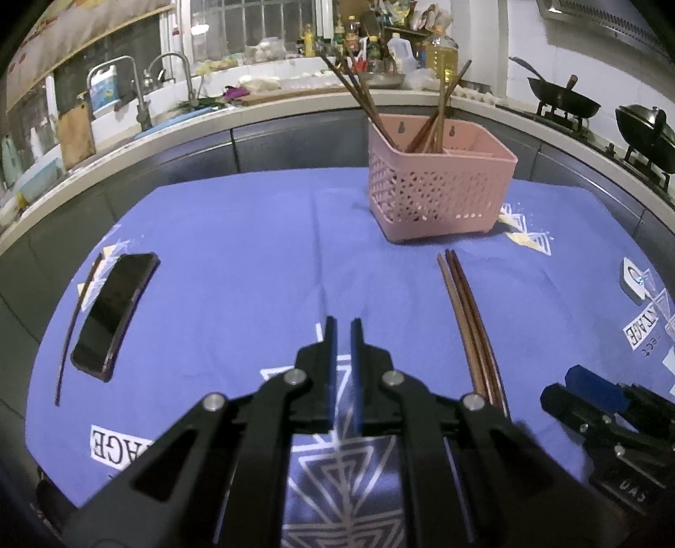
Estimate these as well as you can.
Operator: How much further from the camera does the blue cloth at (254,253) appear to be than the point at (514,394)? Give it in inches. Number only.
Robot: 4.6
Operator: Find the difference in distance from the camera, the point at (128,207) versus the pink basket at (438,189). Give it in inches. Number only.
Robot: 10.1
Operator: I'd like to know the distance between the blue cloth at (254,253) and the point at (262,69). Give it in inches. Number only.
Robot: 40.1
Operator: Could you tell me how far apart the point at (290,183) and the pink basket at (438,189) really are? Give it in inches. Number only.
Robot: 9.8
